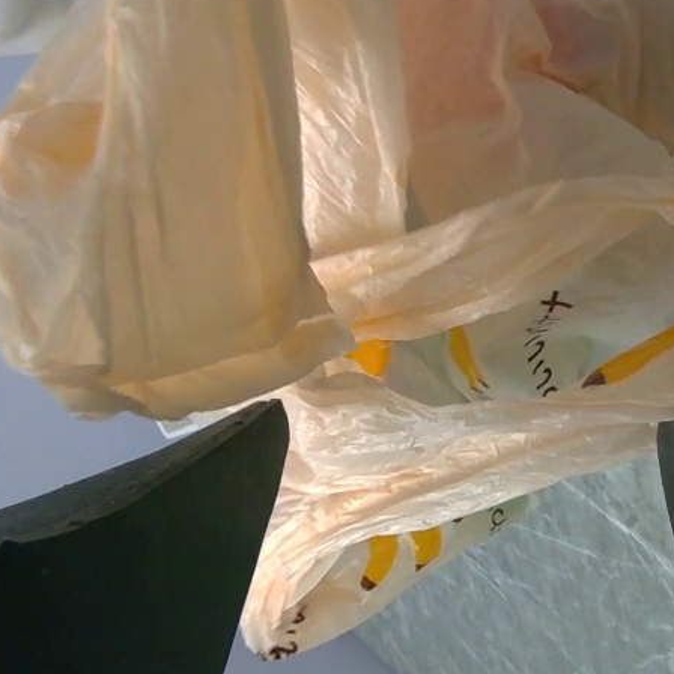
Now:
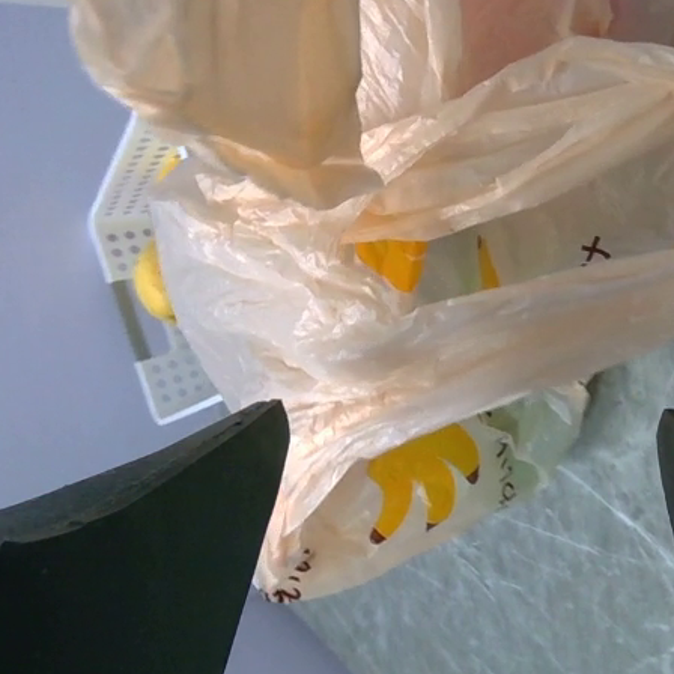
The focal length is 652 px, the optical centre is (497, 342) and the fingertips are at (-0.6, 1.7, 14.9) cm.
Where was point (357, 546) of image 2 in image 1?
[350, 594]
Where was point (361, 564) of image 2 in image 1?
[357, 608]
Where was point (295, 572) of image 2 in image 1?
[292, 626]
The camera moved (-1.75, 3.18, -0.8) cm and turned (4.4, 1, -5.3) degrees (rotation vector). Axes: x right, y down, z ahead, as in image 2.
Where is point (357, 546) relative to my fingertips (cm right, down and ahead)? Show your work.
Match in image 1: (350, 594)
Lens distortion: small
Without the rotation = (350, 594) rotated by (-4.4, -1, 5.3) degrees = (307, 639)
Parallax in y = 639 - 546 = 93 px
Pixels from centre = 639 - 342 = 297 px
Depth = (focal length * move down - pixels from centre * move ahead) / parallax = (652 * 3.18 - 297 * (-0.8)) / 93 = (2073.36 - (-237.6)) / 93 = 2310.96 / 93 = 24.8 cm
Right of the camera = (x - centre x) * depth / focal length = (357 - 497) * 24.8 / 652 = -5.3 cm
Down from the camera = (y - centre y) * depth / focal length = (546 - 342) * 24.8 / 652 = 7.8 cm
Offset = (right, down, depth) - fingertips = (-5.3, 7.8, 24.8) - (-0.6, 1.7, 14.9) = (-4.7, 6.1, 9.9) cm
If I closed now, would that point be between the fingertips? no
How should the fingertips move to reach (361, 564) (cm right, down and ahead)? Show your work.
Match in image 1: (357, 608)
Lens distortion: small
Without the rotation = (357, 608) rotated by (-4.4, -1, 5.3) degrees = (313, 654)
Parallax in y = 654 - 564 = 90 px
Pixels from centre = 654 - 342 = 312 px
Depth = (focal length * move down - pixels from centre * move ahead) / parallax = (652 * 3.18 - 312 * (-0.8)) / 90 = (2073.36 - (-249.6)) / 90 = 2322.96 / 90 = 25.8 cm
Right of the camera = (x - centre x) * depth / focal length = (361 - 497) * 25.8 / 652 = -5.4 cm
Down from the camera = (y - centre y) * depth / focal length = (564 - 342) * 25.8 / 652 = 8.8 cm
Offset = (right, down, depth) - fingertips = (-5.4, 8.8, 25.8) - (-0.6, 1.7, 14.9) = (-4.8, 7.1, 10.9) cm
If I closed now, would that point be between the fingertips? no
